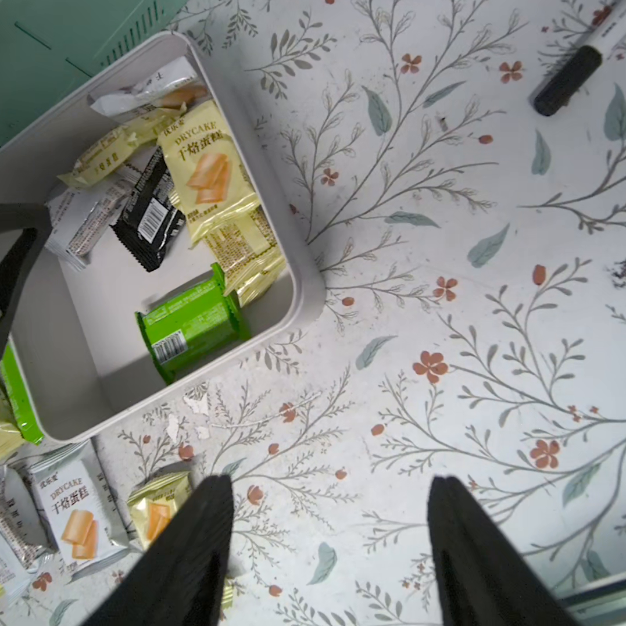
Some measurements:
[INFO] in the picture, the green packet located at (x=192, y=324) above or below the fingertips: above
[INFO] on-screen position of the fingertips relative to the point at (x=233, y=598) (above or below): above
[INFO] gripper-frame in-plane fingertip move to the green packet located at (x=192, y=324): 9.8 cm to the left and 5.9 cm down
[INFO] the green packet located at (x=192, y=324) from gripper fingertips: 19.6 cm
